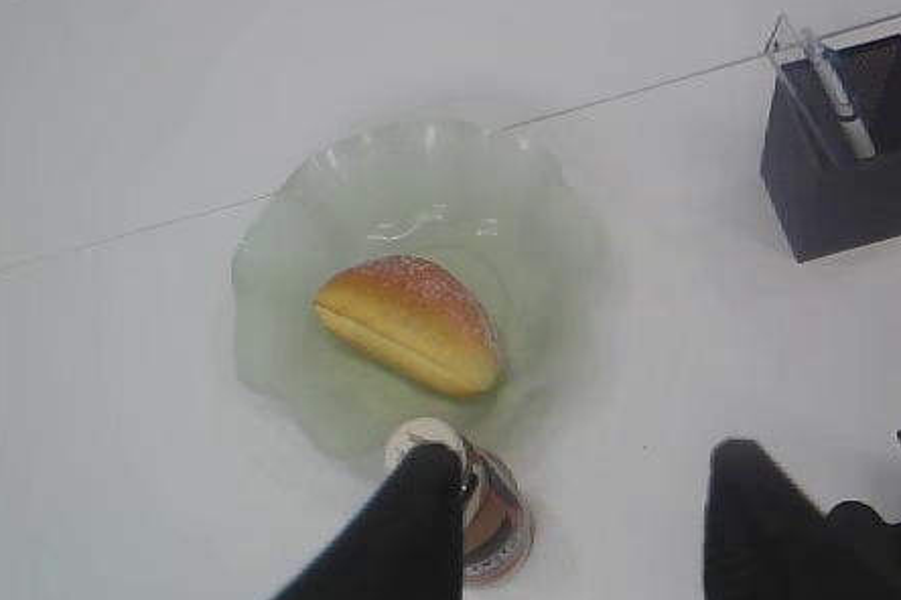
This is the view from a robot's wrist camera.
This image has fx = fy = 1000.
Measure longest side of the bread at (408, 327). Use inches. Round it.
roughly 4 in
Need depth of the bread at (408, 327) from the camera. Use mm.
roughly 548 mm
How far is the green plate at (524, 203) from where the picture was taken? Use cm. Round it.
roughly 62 cm
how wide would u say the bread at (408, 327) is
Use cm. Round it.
roughly 6 cm
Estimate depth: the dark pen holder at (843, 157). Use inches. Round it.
roughly 21 in
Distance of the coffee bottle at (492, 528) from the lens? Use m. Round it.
roughly 0.46 m
